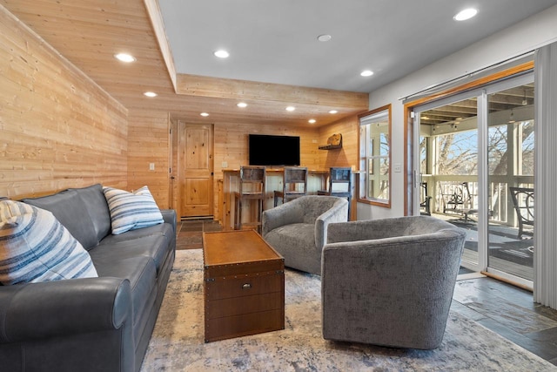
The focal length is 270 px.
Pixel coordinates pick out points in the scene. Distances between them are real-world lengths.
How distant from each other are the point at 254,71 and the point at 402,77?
2.08 m

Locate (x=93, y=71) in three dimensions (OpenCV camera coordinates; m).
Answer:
(-2.01, -1.24, 2.98)

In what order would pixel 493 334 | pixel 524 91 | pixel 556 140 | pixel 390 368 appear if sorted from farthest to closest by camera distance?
1. pixel 524 91
2. pixel 556 140
3. pixel 493 334
4. pixel 390 368

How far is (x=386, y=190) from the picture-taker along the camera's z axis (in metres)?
4.43

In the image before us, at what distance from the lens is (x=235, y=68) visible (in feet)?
11.8

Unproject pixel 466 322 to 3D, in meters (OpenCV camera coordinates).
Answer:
(1.28, 0.93, 1.88)

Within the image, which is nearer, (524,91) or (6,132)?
(6,132)

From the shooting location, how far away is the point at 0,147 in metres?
1.75

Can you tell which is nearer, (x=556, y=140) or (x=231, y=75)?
(x=556, y=140)

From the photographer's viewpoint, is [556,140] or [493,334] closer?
[493,334]

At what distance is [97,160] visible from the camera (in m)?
3.38

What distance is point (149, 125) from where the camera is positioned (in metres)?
4.80

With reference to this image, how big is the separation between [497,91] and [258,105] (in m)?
3.13

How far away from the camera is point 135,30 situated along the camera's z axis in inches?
84.3

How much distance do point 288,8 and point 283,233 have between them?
207 centimetres

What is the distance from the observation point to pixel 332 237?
2086 millimetres

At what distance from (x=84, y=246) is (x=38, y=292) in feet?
3.55

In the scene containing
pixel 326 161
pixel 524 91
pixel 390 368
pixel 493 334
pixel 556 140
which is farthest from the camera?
pixel 326 161

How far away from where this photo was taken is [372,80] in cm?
404

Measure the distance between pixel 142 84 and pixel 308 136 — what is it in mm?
4154

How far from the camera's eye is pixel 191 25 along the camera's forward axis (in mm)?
2531

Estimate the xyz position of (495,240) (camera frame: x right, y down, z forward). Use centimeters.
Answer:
(223, 55, 282)

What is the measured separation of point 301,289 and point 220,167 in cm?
429
